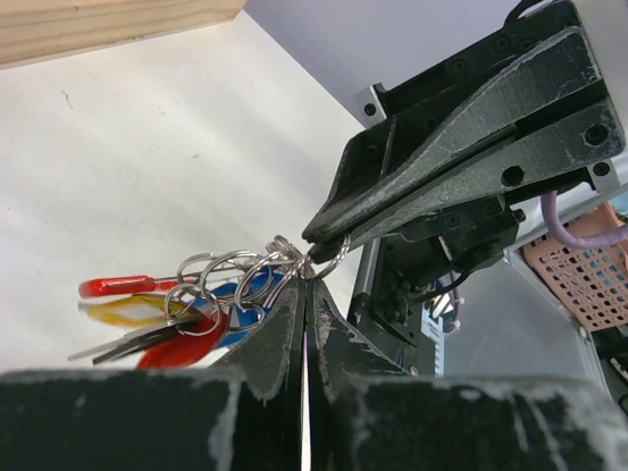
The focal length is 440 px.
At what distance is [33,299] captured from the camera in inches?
9.97

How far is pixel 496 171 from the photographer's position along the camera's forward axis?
0.531 ft

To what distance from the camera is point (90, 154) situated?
328 millimetres

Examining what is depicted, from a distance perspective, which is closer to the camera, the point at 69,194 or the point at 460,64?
the point at 460,64

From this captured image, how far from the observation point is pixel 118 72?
15.45 inches

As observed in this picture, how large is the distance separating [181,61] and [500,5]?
0.436m

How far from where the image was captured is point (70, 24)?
33.3cm

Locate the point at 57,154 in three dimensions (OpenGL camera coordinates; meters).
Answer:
(-0.182, 0.057, -0.310)

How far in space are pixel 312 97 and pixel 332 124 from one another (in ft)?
0.159

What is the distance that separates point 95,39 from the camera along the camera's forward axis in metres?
0.375

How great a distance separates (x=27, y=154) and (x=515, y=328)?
2.142ft

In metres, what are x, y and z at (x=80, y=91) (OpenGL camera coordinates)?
(-0.188, 0.116, -0.352)

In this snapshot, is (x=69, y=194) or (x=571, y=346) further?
(x=571, y=346)

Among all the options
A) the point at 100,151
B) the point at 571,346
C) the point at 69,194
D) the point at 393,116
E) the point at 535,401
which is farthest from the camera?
the point at 571,346

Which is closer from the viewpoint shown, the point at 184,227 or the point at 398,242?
the point at 184,227

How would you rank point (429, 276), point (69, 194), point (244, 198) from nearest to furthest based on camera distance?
point (69, 194) → point (244, 198) → point (429, 276)

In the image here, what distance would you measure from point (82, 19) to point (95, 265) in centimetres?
19.9

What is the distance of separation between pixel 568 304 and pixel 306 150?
649mm

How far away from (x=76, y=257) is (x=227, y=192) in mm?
154

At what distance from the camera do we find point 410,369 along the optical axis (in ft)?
1.446

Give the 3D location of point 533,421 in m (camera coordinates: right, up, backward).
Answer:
(0.016, -0.013, -0.032)

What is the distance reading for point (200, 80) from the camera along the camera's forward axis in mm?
467

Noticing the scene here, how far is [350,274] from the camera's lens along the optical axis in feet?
1.545
